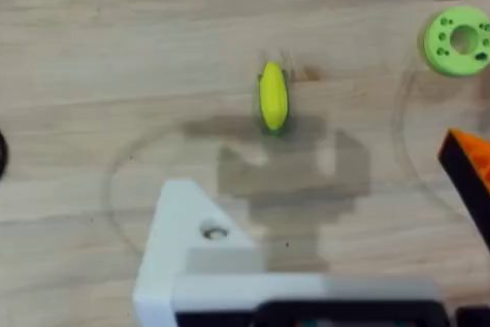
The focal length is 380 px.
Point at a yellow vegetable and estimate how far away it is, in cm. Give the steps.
Position in the image: (272, 98)
Endpoints: (259, 97), (289, 97)
Apparent size = 289 − 259 = 30 px
Physical size ≈ 3.7 cm
Depth = focal length × physical size ÷ apparent size = 380 × 3.7 ÷ 30 = 46.9 cm
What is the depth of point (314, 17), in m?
0.511
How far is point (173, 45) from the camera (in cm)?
49.6
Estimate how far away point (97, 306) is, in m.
0.455
